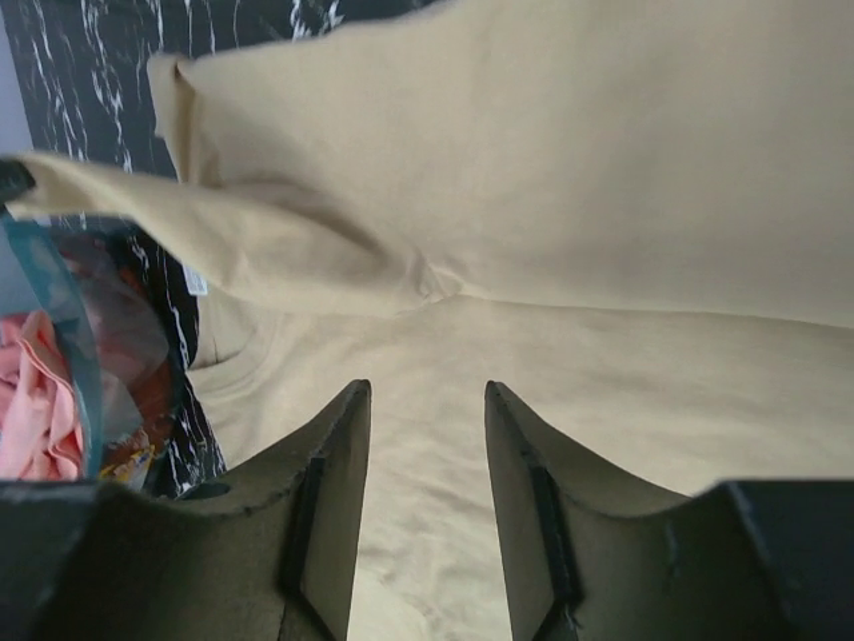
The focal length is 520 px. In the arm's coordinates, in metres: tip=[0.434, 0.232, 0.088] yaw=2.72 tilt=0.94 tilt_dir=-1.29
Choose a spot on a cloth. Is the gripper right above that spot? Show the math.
Cloth: pixel (594, 196)
Where the gripper would land: (549, 347)
Error right in the picture ≈ 0.017 m
Error up in the picture ≈ 0.056 m
Picture right, in the arm's axes = (cos(yaw), sin(yaw)) = (cos(2.72), sin(2.72)) = (-0.912, 0.409)
Picture up, in the arm's axes = (-sin(yaw), cos(yaw)) = (-0.409, -0.912)
Move = error right × picture right + error up × picture up = 0.017 × (-0.912, 0.409) + 0.056 × (-0.409, -0.912) = (-0.038, -0.044) m
Goal = tip + move = (0.434, 0.232) + (-0.038, -0.044) = (0.396, 0.188) m
Distance to move = √((-0.038)² + (-0.044)²) = 0.058 m
Lined up (within 0.02 m)? 0.058 ≥ 0.02, so no
